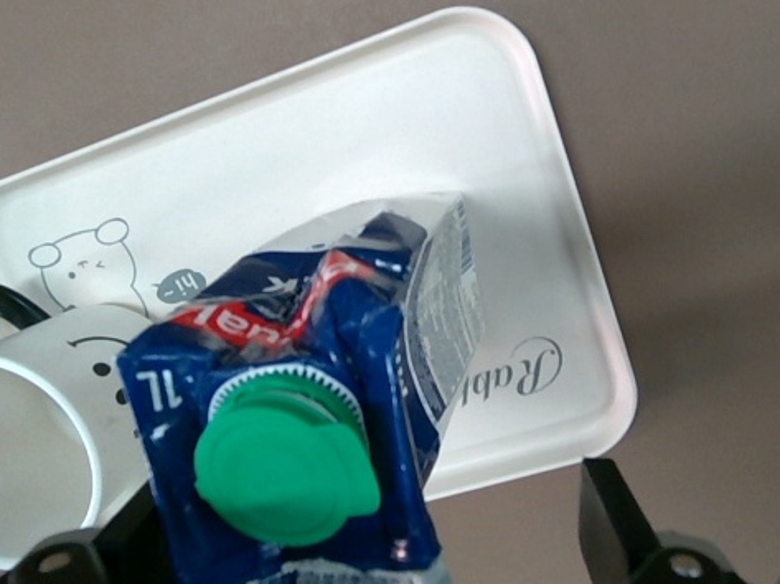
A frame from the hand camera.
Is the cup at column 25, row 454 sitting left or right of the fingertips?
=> left
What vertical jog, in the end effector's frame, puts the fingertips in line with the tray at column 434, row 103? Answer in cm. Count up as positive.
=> 10.7
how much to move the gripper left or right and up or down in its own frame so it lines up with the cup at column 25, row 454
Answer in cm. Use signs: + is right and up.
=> (-18.3, -5.5)
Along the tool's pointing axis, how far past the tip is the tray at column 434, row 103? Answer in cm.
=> 14.0
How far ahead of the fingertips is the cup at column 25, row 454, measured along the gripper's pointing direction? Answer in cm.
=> 12.8
